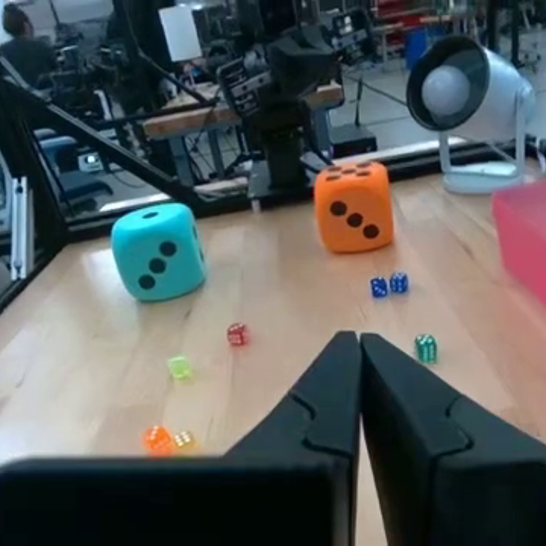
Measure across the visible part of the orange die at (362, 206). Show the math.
True size ≈ 8.0 cm
Edges: (314, 211), (390, 204)
Size in pixels = √((390 - 314)² + (211 - 204)²) = 76 px
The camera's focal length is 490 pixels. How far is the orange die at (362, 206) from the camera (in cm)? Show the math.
Depth = focal length · true size / size in pixels = 490 · 8.0 / 76 = 51.6 cm
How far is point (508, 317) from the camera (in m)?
0.39
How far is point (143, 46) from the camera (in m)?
2.29
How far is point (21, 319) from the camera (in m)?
0.53
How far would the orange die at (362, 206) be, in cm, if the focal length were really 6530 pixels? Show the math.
Depth = focal length · true size / size in pixels = 6530 · 8.0 / 76 = 687.4 cm
